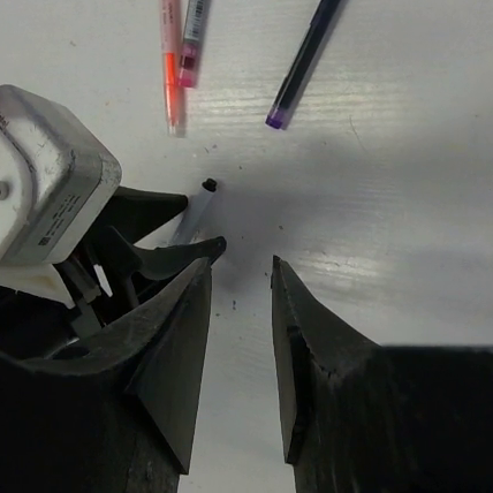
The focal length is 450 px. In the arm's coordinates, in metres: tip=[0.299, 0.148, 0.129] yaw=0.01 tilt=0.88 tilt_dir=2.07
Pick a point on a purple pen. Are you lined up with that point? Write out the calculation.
Purple pen: pixel (309, 44)
Where the gripper would land, going straight down: (354, 224)
Error right in the image ≈ -0.024 m
Error up in the image ≈ 0.097 m
Image right, in the arm's axes = (cos(yaw), sin(yaw)) = (cos(0.01), sin(0.01)) = (1.000, 0.010)
Image up, in the arm's axes = (-sin(yaw), cos(yaw)) = (-0.010, 1.000)
Move = error right × image right + error up × image up = -0.024 × (1.000, 0.010) + 0.097 × (-0.010, 1.000) = (-0.025, 0.097) m
New position = tip + move = (0.299, 0.148) + (-0.025, 0.097) = (0.274, 0.245) m
Distance to move = √((-0.025)² + 0.097²) = 0.100 m
Lined up (within 0.02 m)? 0.100 ≥ 0.02, so no
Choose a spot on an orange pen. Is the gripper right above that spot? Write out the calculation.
Orange pen: pixel (175, 129)
Where the gripper would land, going straight down: (354, 224)
Error right in the image ≈ -0.120 m
Error up in the image ≈ 0.055 m
Image right, in the arm's axes = (cos(yaw), sin(yaw)) = (cos(0.01), sin(0.01)) = (1.000, 0.010)
Image up, in the arm's axes = (-sin(yaw), cos(yaw)) = (-0.010, 1.000)
Move = error right × image right + error up × image up = -0.120 × (1.000, 0.010) + 0.055 × (-0.010, 1.000) = (-0.121, 0.054) m
New position = tip + move = (0.299, 0.148) + (-0.121, 0.054) = (0.178, 0.202) m
Distance to move = √((-0.121)² + 0.054²) = 0.133 m
Lined up (within 0.02 m)? 0.133 ≥ 0.02, so no
